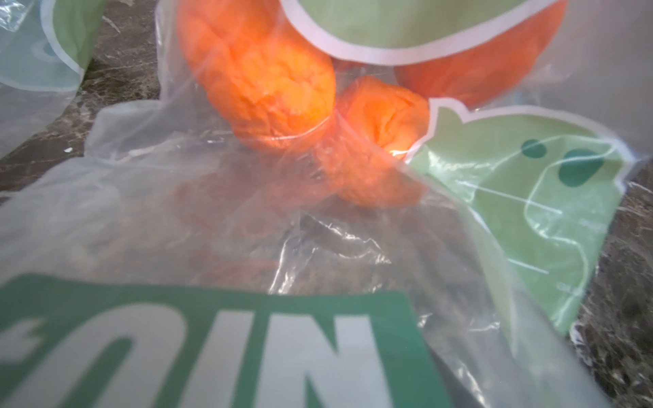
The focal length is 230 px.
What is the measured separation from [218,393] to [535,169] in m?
0.144

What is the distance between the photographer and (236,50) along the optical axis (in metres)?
0.098

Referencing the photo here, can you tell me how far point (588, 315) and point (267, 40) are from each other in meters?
0.260

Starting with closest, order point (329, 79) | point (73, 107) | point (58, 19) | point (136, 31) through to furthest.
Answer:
point (329, 79) < point (58, 19) < point (73, 107) < point (136, 31)

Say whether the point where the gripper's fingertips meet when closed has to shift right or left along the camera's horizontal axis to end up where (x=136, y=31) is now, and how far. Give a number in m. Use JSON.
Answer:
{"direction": "left", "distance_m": 0.189}

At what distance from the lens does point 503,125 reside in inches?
4.17

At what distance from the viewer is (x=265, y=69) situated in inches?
3.90

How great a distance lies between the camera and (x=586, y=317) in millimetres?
160

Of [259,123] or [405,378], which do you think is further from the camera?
[259,123]

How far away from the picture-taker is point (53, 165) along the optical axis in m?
0.145

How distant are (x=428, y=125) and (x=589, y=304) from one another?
0.599ft

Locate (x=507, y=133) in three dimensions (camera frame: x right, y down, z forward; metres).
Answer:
(0.086, -0.030, 0.107)

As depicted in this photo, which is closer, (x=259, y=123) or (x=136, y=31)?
(x=259, y=123)

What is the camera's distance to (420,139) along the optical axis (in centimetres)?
11.8

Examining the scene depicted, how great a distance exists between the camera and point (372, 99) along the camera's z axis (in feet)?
0.374

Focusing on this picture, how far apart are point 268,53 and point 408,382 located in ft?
0.389

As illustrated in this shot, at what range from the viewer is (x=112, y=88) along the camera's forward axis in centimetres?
18.6

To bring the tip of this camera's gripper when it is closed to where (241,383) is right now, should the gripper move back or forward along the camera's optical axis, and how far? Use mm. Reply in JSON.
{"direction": "back", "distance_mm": 42}

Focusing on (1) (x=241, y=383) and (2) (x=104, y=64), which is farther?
(2) (x=104, y=64)

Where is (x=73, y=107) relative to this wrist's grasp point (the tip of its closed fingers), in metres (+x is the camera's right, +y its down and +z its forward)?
(-0.186, -0.116, 0.074)

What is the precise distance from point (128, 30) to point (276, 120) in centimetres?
24.5

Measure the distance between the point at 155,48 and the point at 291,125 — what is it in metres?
0.213

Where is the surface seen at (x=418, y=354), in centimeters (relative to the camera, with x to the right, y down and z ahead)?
(2.8, 4.1, 6.7)

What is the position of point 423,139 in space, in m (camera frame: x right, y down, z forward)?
(0.052, -0.030, 0.118)

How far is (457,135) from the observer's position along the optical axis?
4.48 inches

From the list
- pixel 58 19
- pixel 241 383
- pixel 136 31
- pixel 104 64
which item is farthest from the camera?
pixel 136 31

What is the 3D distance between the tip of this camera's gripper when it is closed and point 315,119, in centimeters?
9.1
